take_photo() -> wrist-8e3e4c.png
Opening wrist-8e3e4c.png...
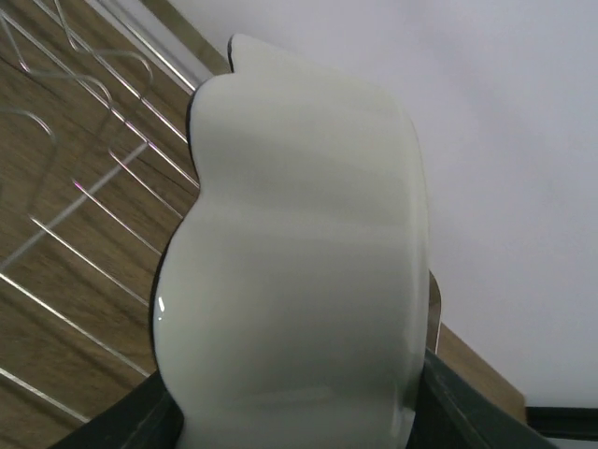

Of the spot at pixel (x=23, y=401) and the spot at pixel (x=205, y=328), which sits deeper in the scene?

The spot at pixel (x=23, y=401).

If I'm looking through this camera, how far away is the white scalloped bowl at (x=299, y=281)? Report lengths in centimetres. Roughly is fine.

7 cm.

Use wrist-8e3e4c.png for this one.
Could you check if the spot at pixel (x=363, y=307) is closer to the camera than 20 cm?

Yep.

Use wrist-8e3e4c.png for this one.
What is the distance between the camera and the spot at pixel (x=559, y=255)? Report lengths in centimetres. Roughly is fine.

30 cm.

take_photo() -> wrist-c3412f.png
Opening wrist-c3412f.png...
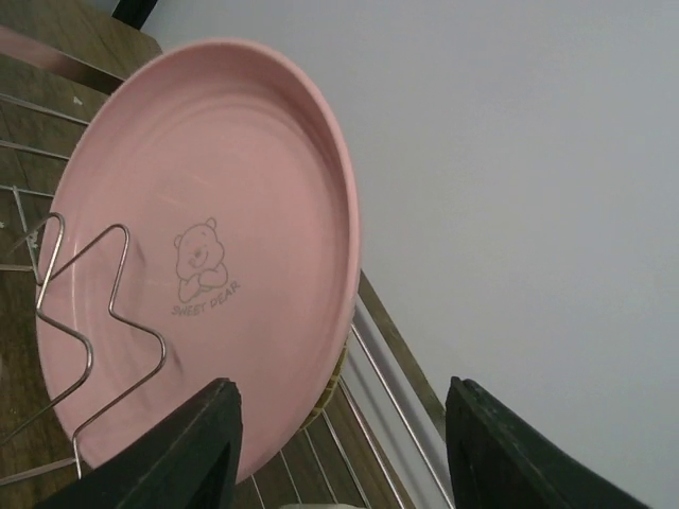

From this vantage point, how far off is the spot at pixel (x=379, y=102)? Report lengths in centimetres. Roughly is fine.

39 cm.

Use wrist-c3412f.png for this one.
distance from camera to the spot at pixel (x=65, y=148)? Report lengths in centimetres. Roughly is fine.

34 cm.

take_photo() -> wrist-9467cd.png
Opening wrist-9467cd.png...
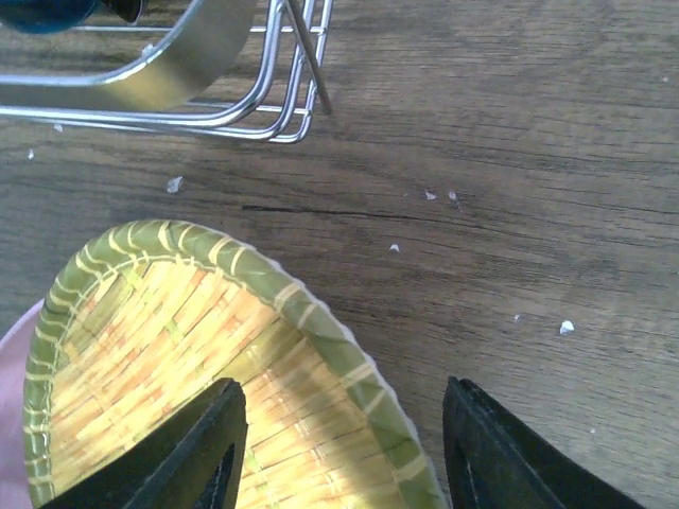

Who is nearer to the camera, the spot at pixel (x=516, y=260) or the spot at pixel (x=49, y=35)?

The spot at pixel (x=516, y=260).

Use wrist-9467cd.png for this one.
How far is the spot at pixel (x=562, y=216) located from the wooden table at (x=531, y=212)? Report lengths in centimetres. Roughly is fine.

1 cm.

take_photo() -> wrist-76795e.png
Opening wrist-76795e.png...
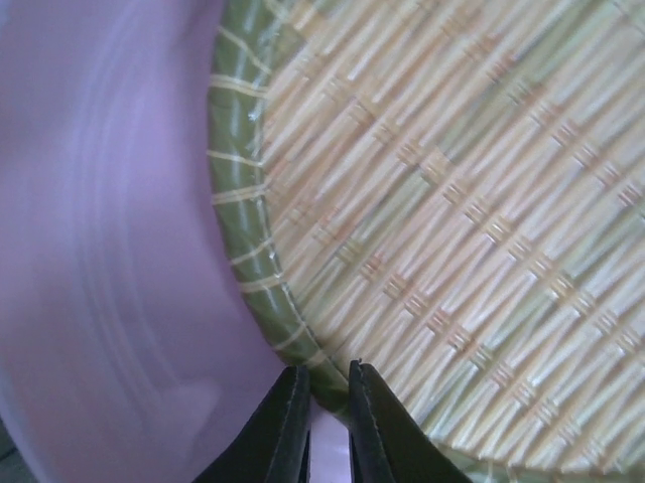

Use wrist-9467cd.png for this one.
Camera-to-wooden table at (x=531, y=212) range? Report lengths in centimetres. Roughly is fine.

16 cm.

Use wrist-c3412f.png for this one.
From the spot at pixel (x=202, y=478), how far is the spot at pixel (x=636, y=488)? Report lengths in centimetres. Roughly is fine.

33 cm.

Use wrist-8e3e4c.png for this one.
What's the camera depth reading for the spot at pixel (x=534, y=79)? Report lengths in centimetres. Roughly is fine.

22 cm.

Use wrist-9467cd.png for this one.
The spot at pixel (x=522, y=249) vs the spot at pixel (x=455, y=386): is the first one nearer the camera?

Nope.

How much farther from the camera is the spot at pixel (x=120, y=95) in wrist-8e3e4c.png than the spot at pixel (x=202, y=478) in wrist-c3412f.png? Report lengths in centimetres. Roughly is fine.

19 cm.

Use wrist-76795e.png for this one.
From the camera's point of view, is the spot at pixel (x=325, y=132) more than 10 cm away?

Nope.

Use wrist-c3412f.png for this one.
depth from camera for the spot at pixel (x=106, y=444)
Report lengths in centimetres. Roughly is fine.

19 cm.

